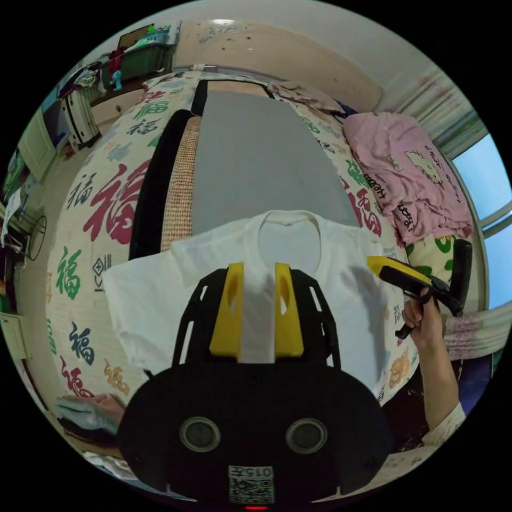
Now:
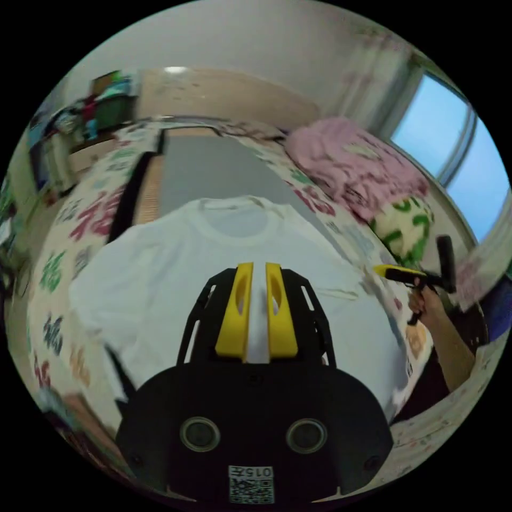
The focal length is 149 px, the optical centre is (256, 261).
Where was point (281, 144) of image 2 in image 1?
[340, 122]
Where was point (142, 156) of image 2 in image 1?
[174, 116]
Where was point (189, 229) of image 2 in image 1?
[232, 247]
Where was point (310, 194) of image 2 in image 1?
[363, 203]
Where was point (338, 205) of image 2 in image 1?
[385, 219]
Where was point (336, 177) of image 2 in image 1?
[393, 188]
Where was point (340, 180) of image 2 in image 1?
[396, 193]
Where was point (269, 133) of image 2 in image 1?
[327, 106]
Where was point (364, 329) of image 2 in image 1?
[362, 365]
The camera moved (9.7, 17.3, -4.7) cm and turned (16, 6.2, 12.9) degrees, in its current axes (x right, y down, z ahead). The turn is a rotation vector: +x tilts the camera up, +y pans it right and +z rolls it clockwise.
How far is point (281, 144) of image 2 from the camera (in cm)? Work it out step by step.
In image 1: (340, 122)
Lens distortion: too large to triangulate
Depth by eye ~ 145.4 cm
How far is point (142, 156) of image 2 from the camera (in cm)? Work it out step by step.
In image 1: (174, 116)
Lens distortion: too large to triangulate
Depth by eye ~ 54.6 cm
